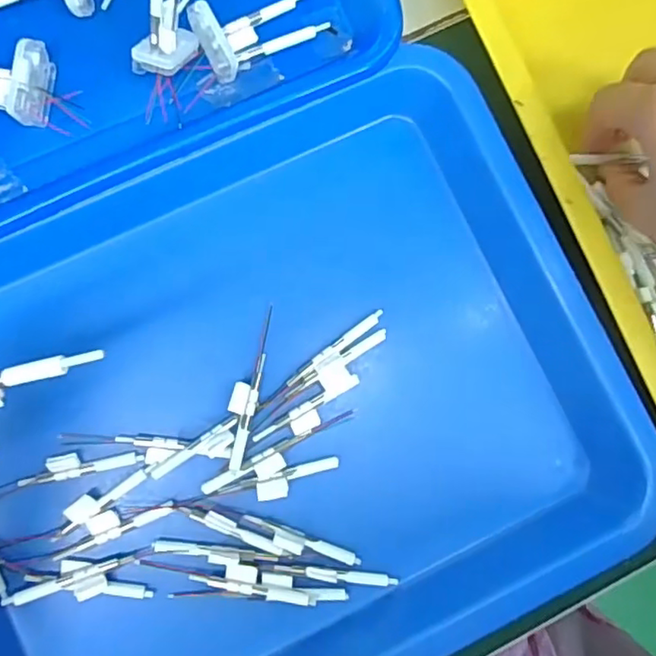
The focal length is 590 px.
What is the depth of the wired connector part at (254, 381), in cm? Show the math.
Edge pixels: (271, 310), (229, 470)
Physical size ≈ 8.2 cm
Size in pixels = √((271 − 229)² + (470 − 310)²) = 165 px
Distance = focal length × physical size / size in pixels = 590 × 8.2 / 165 = 29.3 cm
